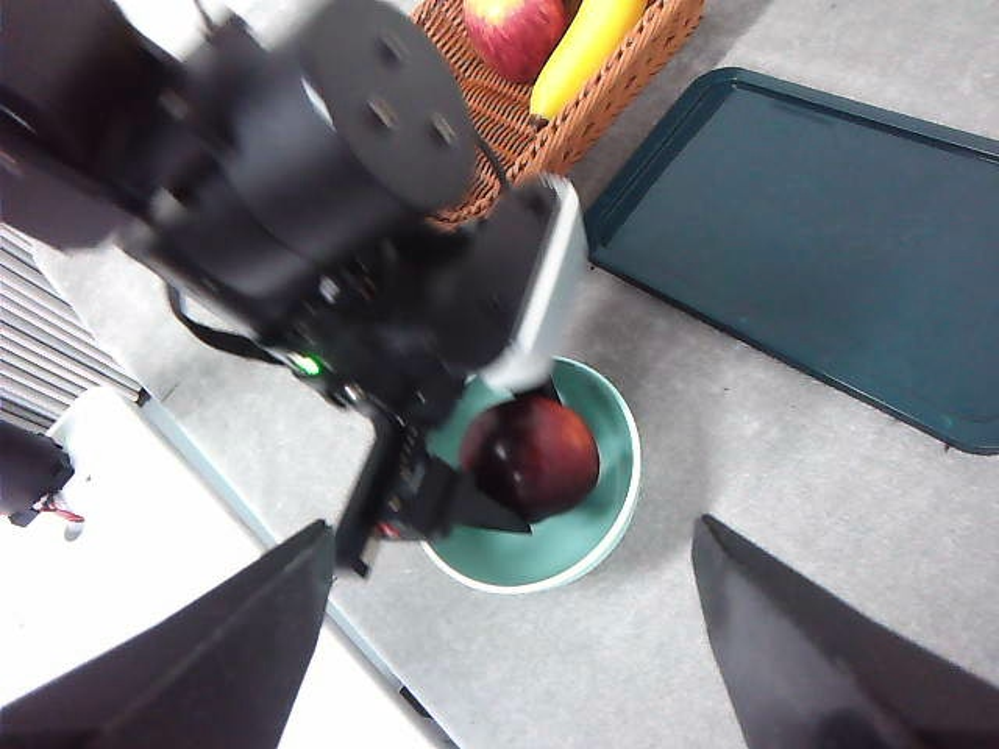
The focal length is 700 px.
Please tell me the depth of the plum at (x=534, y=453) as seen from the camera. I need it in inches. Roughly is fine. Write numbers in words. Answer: twelve inches
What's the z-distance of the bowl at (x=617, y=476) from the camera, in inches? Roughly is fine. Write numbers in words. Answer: thirteen inches
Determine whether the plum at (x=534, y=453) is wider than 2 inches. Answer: yep
